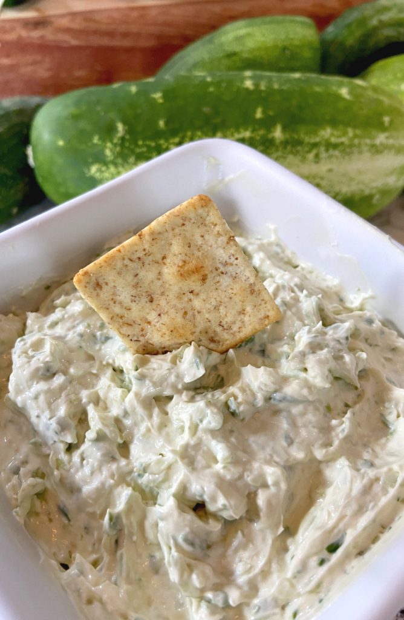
In camera coordinates, the green cucumber at pixel column 251, row 48 has a depth of 34.5 cm.
In reality, the square cracker is 4.0 cm wide.
The square cracker lies at roughly 24.2 cm from the camera.
From the green cucumber at pixel column 251, row 48 to the square cracker at pixel column 179, row 284 it is 14.5 cm.
